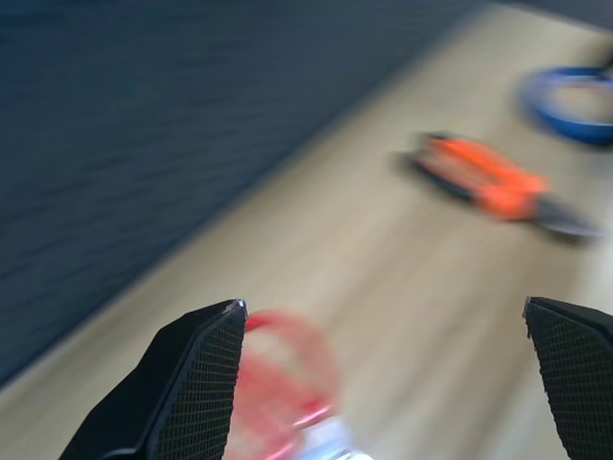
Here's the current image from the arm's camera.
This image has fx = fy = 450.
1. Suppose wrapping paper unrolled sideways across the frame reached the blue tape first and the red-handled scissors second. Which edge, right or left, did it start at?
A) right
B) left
A)
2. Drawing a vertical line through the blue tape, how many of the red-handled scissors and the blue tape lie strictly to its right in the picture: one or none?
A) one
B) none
B)
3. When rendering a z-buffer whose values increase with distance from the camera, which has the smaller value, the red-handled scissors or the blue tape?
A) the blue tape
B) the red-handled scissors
B)
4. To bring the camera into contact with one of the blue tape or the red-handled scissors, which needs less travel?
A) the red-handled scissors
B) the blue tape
A)
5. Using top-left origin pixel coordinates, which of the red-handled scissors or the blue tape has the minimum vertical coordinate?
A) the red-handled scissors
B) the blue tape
B)
